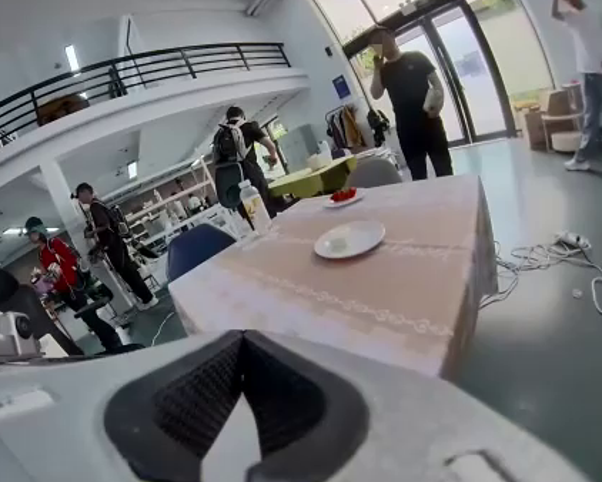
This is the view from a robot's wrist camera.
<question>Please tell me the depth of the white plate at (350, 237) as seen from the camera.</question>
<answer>0.486 m</answer>
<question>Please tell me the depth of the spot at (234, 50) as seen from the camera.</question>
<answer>3.258 m</answer>
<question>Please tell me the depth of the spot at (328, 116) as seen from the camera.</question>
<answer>4.292 m</answer>
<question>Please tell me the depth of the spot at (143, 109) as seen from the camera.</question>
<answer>2.156 m</answer>
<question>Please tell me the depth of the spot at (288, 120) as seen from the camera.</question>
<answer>5.058 m</answer>
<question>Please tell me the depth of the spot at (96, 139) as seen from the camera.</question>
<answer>1.788 m</answer>
